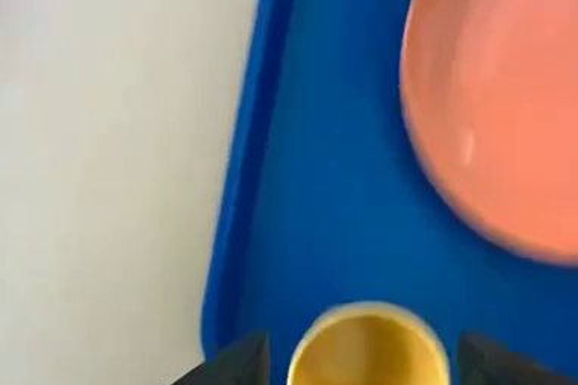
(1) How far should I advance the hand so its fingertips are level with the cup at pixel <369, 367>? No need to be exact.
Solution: Something like 0.20 m.
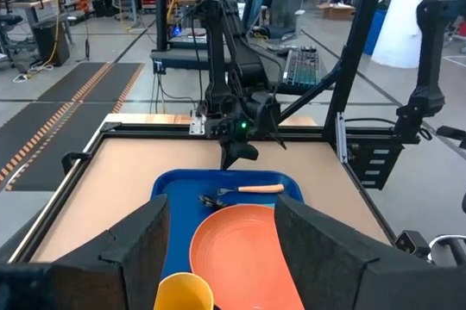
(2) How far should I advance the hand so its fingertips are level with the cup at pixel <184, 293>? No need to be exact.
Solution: Something like 0.24 m.
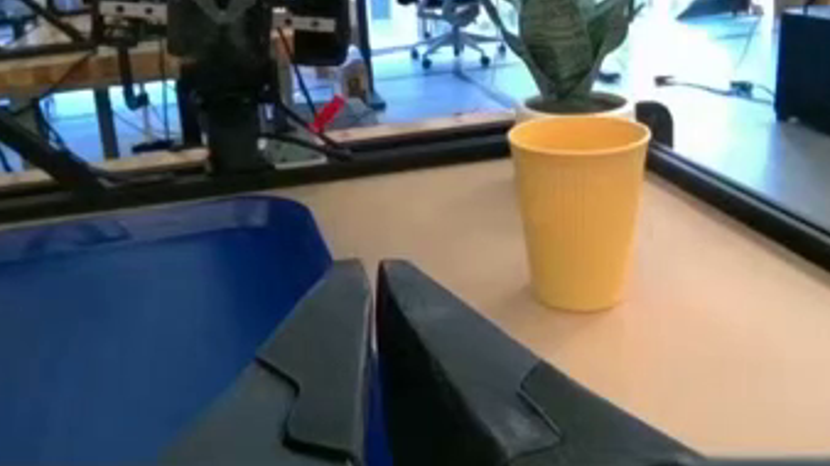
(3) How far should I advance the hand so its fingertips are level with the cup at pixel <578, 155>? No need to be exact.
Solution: Something like 0.34 m.
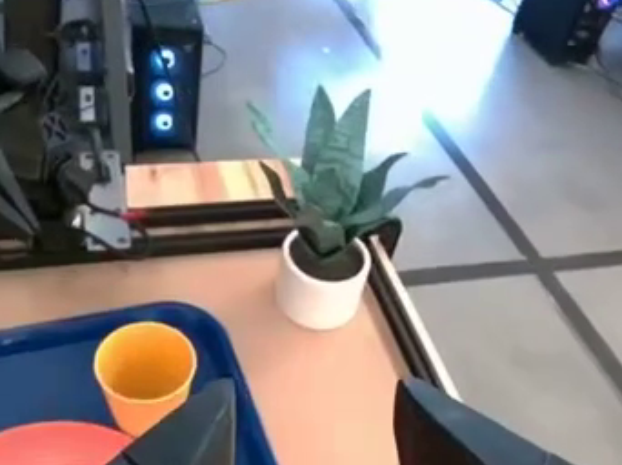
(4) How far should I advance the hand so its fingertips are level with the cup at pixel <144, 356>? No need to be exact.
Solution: Something like 0.37 m.
